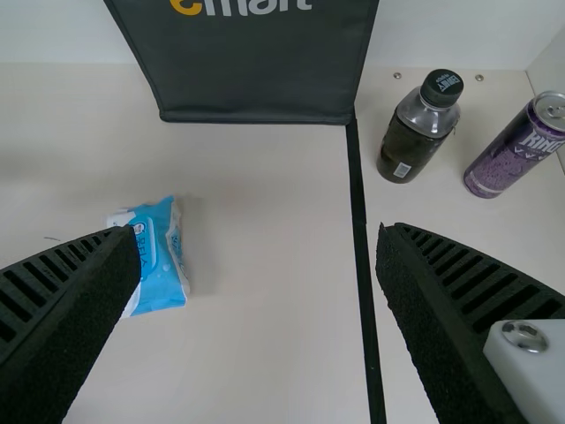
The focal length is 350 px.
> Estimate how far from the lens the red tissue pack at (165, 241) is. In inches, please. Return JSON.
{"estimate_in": null}
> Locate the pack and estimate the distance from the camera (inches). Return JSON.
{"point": [160, 266], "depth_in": 15.5}
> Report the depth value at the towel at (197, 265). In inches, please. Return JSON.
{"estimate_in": null}
